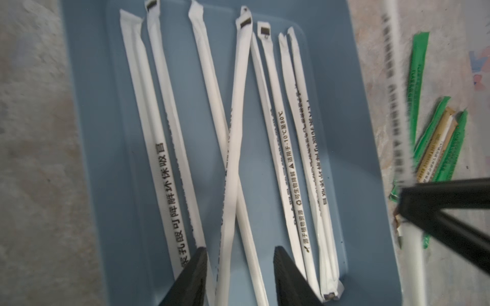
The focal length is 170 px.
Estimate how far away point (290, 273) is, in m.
0.072
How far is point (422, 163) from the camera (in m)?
0.232
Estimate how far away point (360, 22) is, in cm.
20.3
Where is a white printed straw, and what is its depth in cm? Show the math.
Pixel: (162, 173)
Endpoints: (145, 145), (165, 141)
Apparent size = √((165 - 145)² + (145 - 141)²) = 20 px
Real size ≈ 1.2 cm
Distance from the camera = focal length · real size / apparent size = 170 · 1.2 / 20 = 10.2 cm
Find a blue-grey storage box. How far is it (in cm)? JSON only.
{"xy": [346, 136], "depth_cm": 15.3}
